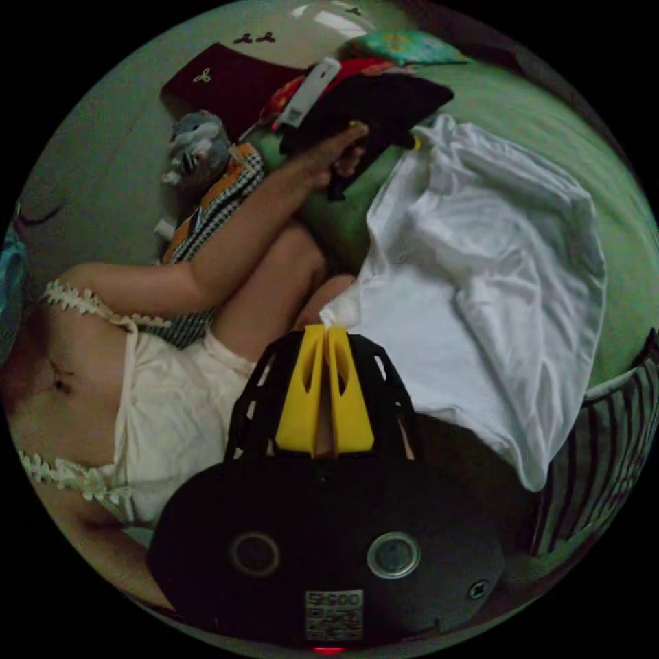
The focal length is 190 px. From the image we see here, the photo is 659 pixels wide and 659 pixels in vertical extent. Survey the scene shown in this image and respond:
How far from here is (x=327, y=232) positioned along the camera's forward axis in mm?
345

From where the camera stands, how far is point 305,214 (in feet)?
1.239

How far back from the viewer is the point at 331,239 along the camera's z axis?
342 millimetres
